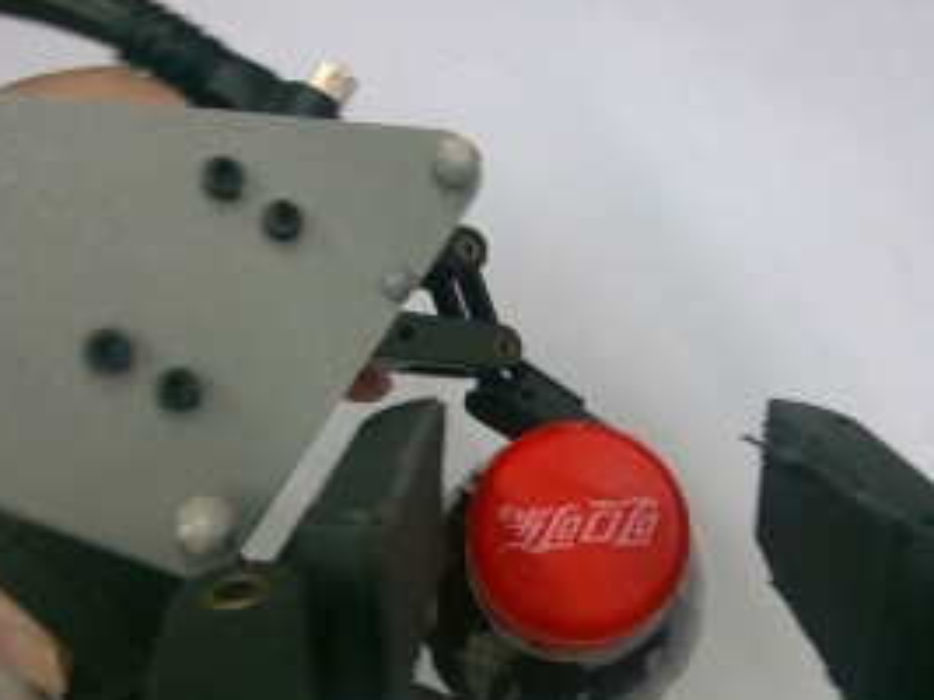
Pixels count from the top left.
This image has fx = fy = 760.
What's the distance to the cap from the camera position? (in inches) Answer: around 3.5in
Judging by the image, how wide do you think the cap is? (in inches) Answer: around 1.0in
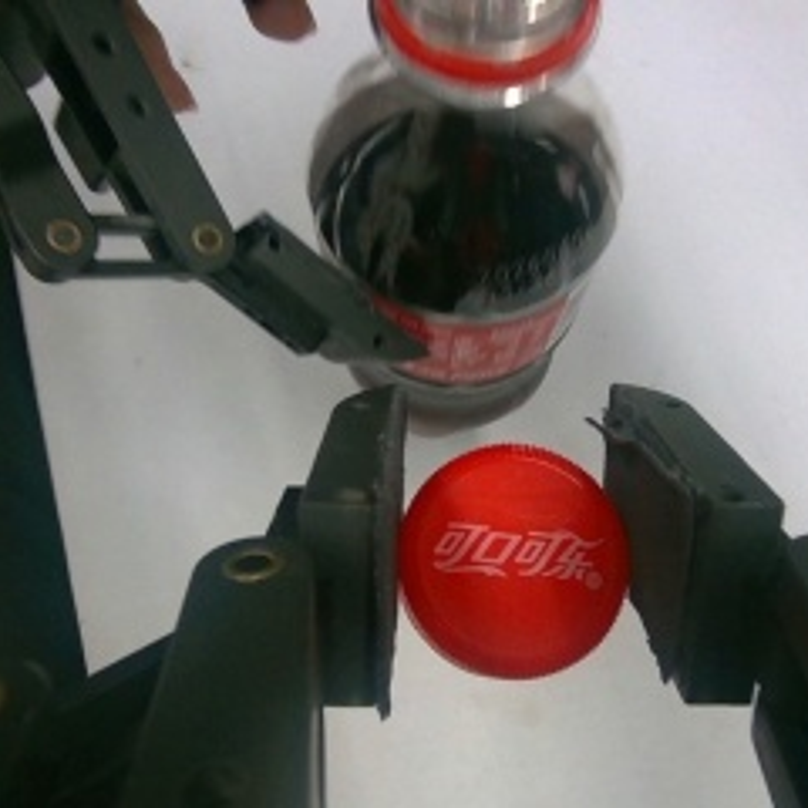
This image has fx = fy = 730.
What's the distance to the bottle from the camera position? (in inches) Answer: around 4.7in
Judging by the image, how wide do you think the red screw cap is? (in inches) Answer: around 1.0in
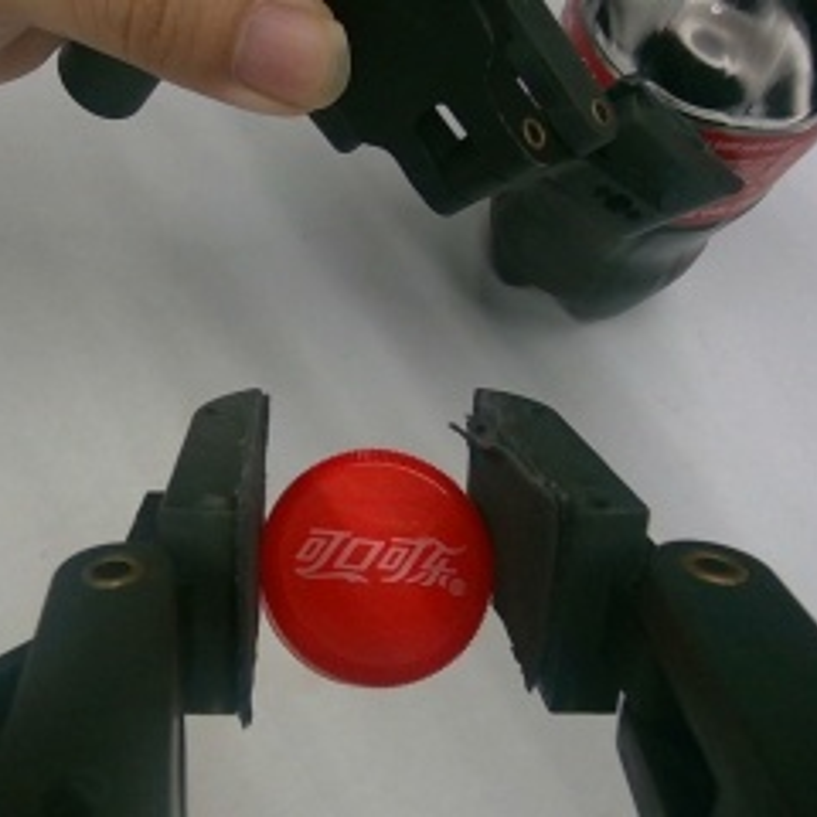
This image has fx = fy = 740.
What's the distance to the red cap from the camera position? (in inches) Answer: around 3.1in
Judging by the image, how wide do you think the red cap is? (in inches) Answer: around 1.0in
